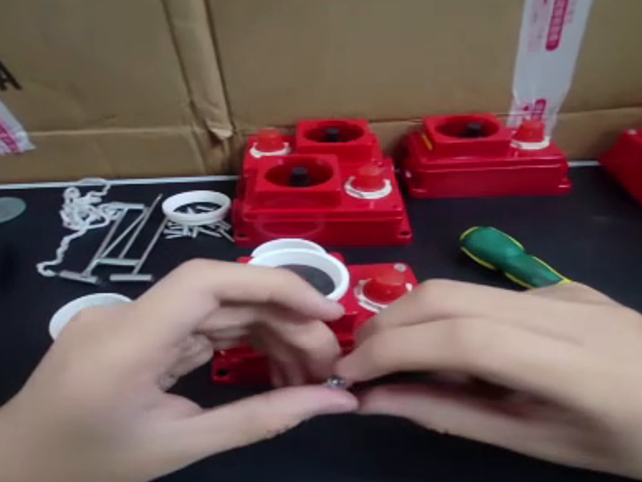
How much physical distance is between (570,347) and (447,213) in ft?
0.95

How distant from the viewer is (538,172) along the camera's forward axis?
41.7cm

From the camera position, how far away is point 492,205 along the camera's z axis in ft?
1.43

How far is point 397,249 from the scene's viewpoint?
0.39m

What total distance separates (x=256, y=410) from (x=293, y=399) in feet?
0.04

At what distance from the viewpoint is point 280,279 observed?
0.16 m

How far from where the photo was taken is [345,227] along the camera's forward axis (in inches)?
14.44

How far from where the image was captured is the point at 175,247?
1.247ft

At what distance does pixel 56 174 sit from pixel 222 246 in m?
0.20

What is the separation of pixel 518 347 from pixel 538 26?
35.5 cm

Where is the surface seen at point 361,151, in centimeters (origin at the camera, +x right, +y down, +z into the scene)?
(2.9, -8.8, 39.3)

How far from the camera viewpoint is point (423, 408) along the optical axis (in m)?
0.18

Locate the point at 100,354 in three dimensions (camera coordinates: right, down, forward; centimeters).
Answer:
(-6.3, 4.3, 14.3)

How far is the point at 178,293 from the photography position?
14.9 centimetres

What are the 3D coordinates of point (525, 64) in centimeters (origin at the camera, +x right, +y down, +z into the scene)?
(15.4, -17.5, 40.7)

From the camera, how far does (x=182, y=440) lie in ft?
0.53
